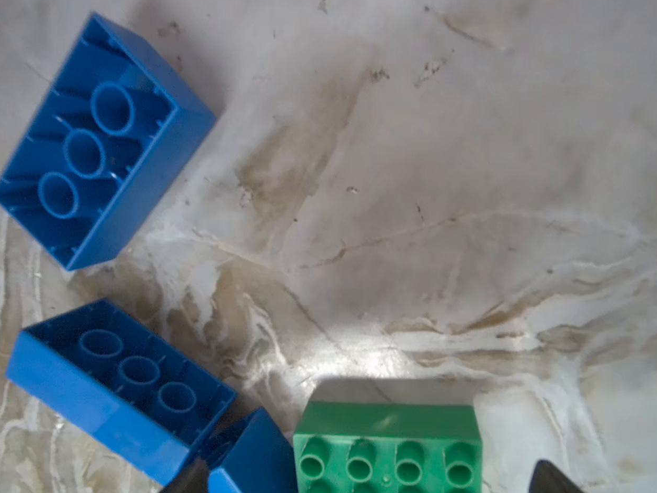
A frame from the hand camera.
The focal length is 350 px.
Query: Turn the image upside down: which of the green brick at 389,461 or the blue lego at 116,132 would now appear higher?
Result: the green brick
Query: If some code reports x(the green brick at 389,461) > x(the blue lego at 116,132) for this photo, which way across the image, left or right, does its x-axis run?
Result: right
Query: From the camera's view, which of left or right makes the statement 'the green brick at 389,461 lies to the ___ of the blue lego at 116,132' untrue?
Result: left
